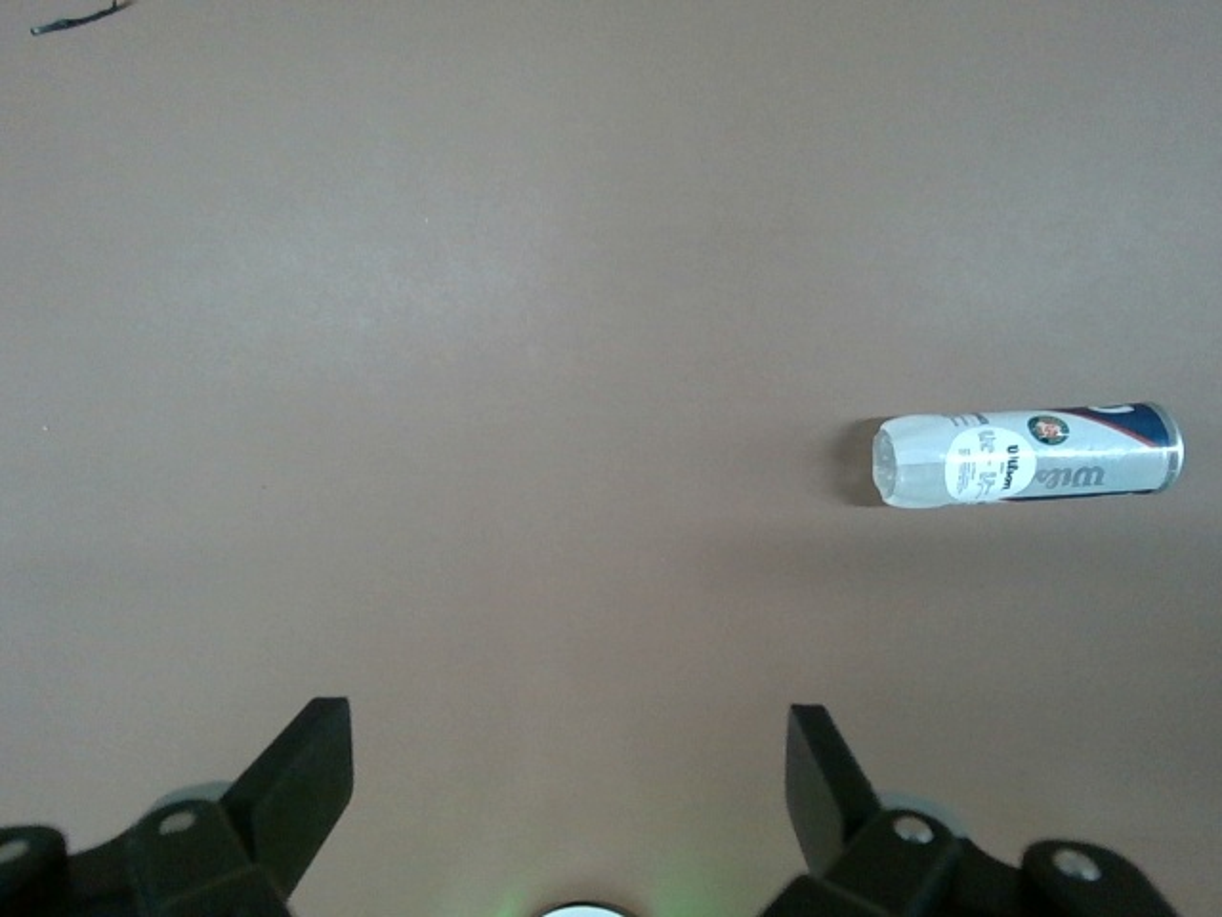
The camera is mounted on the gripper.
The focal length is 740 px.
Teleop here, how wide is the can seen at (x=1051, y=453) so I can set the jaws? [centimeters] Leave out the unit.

6.8

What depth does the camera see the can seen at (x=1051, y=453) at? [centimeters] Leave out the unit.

55.8

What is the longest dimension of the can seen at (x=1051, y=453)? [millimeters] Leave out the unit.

226

